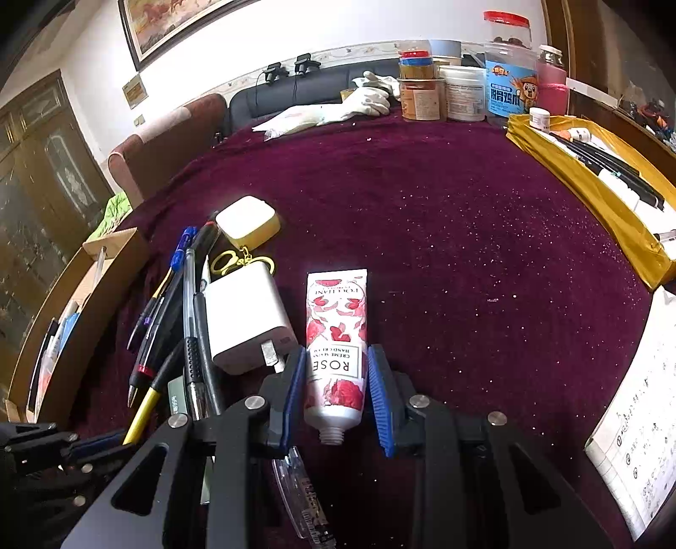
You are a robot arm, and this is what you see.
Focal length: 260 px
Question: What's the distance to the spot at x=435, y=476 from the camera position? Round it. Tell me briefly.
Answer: It's roughly 5 cm from the lens.

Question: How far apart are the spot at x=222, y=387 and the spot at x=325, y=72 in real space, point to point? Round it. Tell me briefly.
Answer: It's about 166 cm.

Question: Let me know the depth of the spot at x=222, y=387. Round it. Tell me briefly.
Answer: 12 cm, roughly.

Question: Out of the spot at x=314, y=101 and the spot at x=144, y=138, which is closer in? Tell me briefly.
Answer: It looks like the spot at x=144, y=138 is nearer.

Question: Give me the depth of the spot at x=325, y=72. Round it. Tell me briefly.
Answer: Approximately 116 cm.

